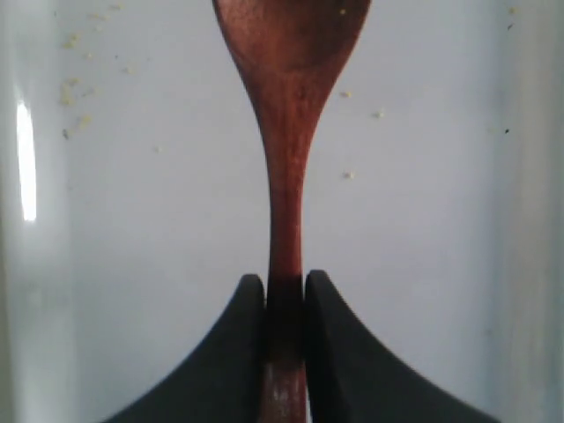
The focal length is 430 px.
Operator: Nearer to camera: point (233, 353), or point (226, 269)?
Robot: Point (233, 353)
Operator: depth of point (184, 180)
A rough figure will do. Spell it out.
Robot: Sixteen centimetres
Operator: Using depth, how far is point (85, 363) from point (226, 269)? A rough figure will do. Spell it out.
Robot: Six centimetres
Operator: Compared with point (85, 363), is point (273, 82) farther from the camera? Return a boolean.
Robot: False
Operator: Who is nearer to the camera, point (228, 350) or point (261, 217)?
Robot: Point (228, 350)
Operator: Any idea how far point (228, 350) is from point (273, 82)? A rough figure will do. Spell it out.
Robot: Six centimetres
